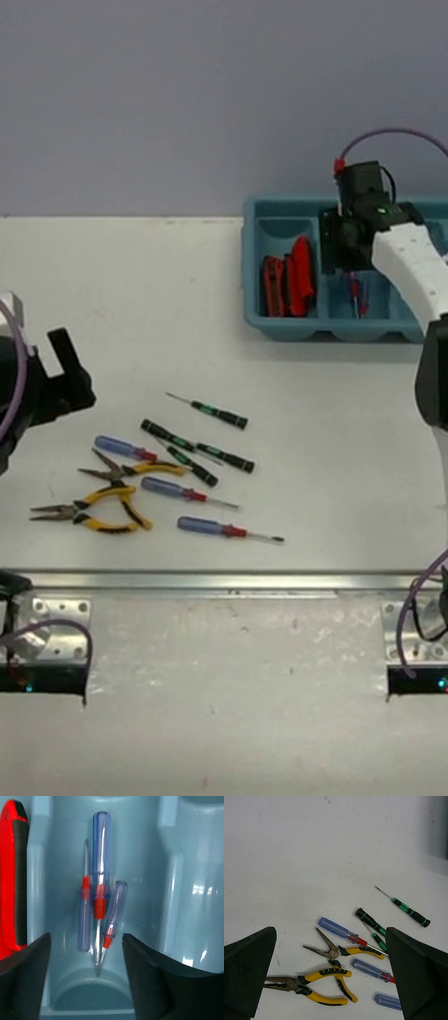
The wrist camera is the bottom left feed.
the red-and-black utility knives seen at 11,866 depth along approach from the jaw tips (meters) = 0.059
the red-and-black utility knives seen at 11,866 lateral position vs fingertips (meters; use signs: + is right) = -0.067
